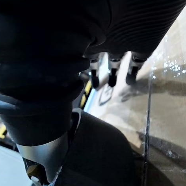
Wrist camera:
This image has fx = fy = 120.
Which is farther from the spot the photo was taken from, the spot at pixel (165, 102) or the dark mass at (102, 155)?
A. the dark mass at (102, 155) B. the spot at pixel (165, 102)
B.
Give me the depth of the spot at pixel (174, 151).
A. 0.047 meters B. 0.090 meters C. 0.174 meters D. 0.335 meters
B.
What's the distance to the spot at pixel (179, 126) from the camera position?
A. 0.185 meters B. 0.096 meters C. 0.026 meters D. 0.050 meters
B.
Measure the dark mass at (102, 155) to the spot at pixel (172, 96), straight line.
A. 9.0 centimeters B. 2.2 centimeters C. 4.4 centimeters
A.
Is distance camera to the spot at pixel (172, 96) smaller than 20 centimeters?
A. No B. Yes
B.
